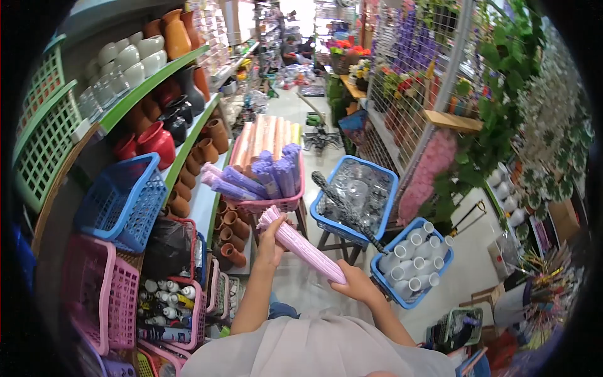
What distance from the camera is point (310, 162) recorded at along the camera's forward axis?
2.125 meters

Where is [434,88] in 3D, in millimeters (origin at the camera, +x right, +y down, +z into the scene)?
(581, -444, 638)

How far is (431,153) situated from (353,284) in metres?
0.684

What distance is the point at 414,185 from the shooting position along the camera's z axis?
2.812 ft

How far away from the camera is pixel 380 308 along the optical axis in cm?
35.2

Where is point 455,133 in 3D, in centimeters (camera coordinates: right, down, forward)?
(63.2, -22.5, 61.2)

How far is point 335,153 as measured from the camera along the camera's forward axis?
6.881 ft

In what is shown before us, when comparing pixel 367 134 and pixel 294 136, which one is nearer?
pixel 294 136

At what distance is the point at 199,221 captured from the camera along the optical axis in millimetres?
905

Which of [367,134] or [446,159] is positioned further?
[367,134]

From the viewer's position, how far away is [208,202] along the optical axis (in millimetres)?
957

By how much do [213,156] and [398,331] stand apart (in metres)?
1.271

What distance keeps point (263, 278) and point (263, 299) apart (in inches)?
2.04

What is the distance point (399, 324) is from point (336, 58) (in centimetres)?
243.4

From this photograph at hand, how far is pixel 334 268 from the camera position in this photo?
42.2 cm

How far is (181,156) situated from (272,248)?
574 mm

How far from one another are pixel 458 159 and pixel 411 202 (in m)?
0.365

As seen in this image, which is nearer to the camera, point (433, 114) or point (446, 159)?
point (433, 114)

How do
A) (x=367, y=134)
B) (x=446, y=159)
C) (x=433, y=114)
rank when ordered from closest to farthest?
(x=433, y=114) < (x=446, y=159) < (x=367, y=134)

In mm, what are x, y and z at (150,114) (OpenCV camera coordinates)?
(-707, -331, 615)

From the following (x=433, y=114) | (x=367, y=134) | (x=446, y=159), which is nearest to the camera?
(x=433, y=114)

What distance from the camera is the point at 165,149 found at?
1.831ft

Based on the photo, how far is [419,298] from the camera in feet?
2.129
